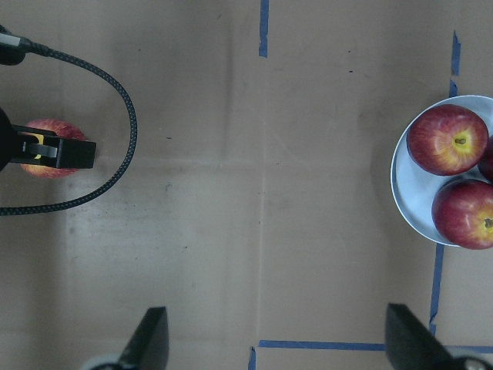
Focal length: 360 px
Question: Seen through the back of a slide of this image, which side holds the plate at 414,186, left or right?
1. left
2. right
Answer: 1

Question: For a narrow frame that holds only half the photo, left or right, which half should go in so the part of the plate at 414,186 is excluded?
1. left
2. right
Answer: 1

